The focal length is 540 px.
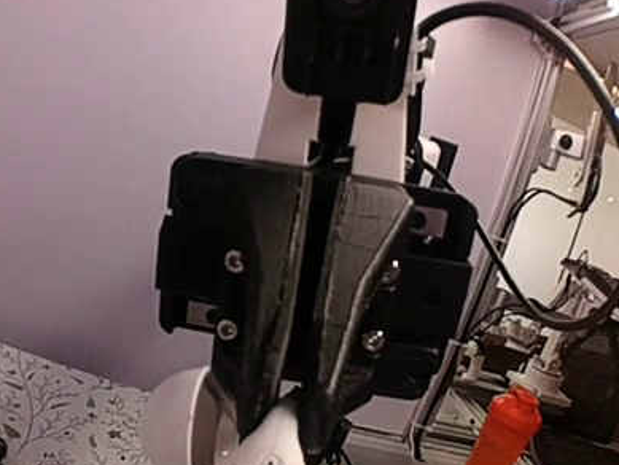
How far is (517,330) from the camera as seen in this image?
1.37 m

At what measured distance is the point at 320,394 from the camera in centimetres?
9.5

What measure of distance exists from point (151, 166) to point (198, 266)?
0.64m

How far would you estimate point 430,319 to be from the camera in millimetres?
172

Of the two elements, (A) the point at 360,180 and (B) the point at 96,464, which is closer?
(A) the point at 360,180

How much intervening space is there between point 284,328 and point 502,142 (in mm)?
811

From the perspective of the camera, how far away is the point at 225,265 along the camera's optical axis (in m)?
0.15

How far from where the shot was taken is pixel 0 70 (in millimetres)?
719

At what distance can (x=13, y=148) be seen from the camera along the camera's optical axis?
2.431 feet

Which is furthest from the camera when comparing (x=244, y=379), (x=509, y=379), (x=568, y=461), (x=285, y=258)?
(x=568, y=461)

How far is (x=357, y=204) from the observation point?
0.14m

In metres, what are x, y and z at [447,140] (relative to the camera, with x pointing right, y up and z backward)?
(0.214, 0.141, -0.813)

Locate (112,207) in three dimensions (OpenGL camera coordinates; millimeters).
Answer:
(-294, 38, -775)

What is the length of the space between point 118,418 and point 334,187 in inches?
24.84

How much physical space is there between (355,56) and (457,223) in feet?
0.21

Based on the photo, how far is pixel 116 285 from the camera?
79.3cm

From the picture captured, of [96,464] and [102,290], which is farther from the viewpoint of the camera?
[102,290]

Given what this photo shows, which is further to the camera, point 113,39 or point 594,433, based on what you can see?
point 594,433

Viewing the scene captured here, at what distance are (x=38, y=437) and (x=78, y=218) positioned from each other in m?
0.34

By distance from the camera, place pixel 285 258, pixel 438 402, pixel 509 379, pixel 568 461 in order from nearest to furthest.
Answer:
pixel 285 258 < pixel 438 402 < pixel 509 379 < pixel 568 461

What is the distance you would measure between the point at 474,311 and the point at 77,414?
2.046 ft

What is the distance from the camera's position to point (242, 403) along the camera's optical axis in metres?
0.10

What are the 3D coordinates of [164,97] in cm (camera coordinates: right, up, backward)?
(-20.9, 19.8, -75.9)
